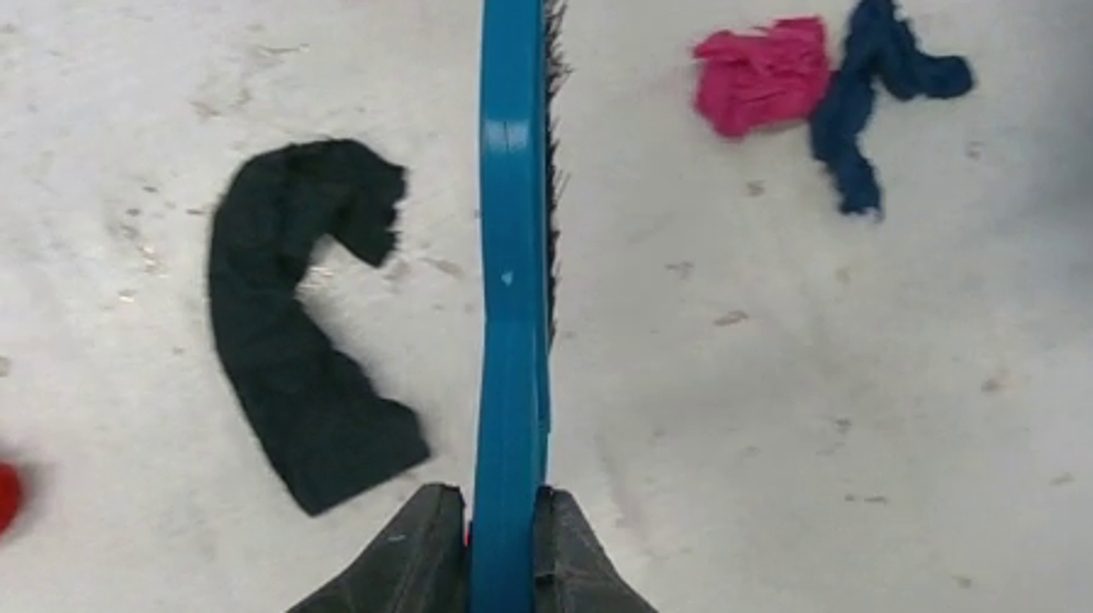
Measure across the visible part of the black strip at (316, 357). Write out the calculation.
Real size ~ 11.9 cm
Edges: (298, 144), (330, 508)
Size in pixels = sqrt((330 - 298)**2 + (508 - 144)**2) = 365 px
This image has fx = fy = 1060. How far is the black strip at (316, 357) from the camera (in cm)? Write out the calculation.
Depth = focal length * real size / size in pixels = 1060 * 11.9 / 365 = 34.6 cm
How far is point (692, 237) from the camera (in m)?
0.360
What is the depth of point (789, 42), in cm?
33.9
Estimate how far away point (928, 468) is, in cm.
36.9
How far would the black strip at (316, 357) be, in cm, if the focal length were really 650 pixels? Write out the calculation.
Depth = focal length * real size / size in pixels = 650 * 11.9 / 365 = 21.2 cm
